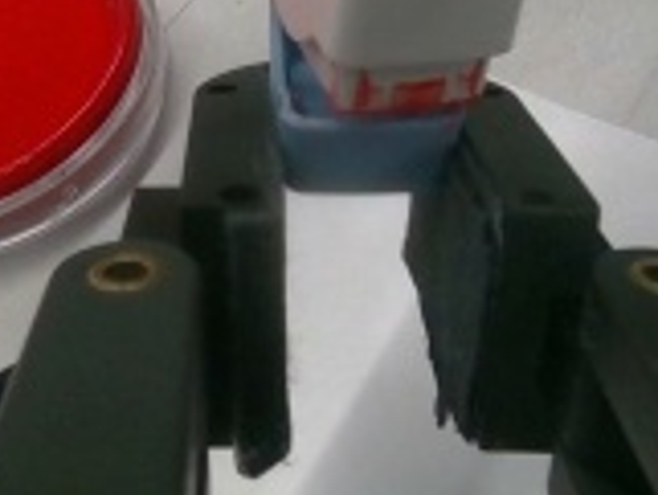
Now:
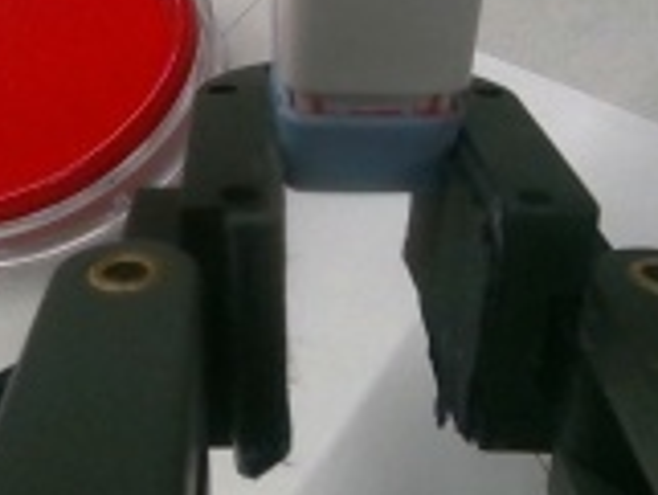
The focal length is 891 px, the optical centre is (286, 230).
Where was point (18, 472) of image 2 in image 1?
on the gripper
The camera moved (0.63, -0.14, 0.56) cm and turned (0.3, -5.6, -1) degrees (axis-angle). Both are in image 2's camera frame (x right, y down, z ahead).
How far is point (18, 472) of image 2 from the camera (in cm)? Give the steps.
Match in image 1: it moves with the camera, so can't triangulate
Depth: about 5.6 cm
